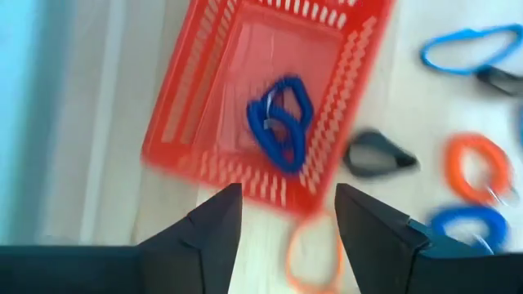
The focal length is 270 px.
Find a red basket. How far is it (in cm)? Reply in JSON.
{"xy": [251, 41], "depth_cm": 21.1}
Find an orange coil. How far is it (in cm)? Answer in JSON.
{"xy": [463, 141], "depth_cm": 20.4}
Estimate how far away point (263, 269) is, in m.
0.215
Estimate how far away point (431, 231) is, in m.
0.067
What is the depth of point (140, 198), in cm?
21.8
